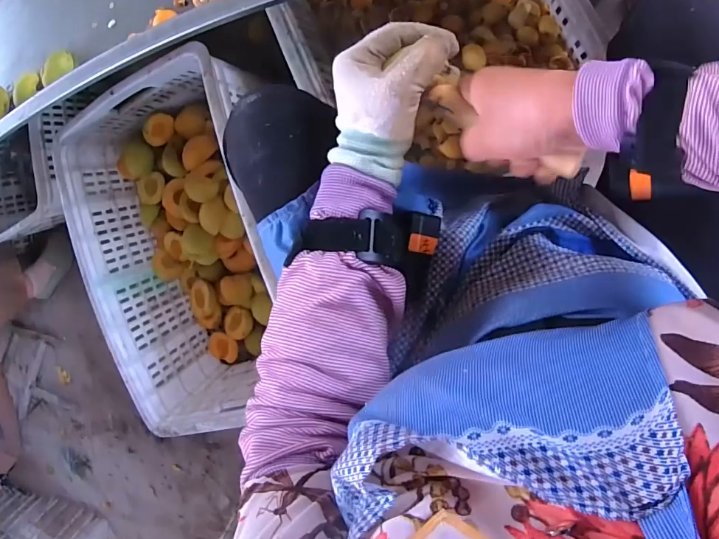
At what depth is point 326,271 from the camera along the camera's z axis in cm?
30.1

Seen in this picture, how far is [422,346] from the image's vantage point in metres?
0.368

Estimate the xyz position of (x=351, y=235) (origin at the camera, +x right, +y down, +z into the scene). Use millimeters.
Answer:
(-6, -23, 303)

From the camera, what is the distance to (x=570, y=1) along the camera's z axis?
0.424 m

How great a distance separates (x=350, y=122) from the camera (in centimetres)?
29.9

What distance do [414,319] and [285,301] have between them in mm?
109

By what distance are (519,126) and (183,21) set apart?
0.320 meters

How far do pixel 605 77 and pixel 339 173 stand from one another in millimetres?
183

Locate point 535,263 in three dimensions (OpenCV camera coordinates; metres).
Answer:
(0.129, -0.004, 0.318)

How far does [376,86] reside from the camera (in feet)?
0.894

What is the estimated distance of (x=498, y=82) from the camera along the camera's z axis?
9.48 inches

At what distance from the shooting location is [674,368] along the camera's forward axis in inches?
6.14

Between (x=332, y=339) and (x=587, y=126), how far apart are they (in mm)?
203

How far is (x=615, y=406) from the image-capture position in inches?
6.51

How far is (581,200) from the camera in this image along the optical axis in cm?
35.4

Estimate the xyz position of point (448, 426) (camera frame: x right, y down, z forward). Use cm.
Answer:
(3.8, 7.3, 19.6)
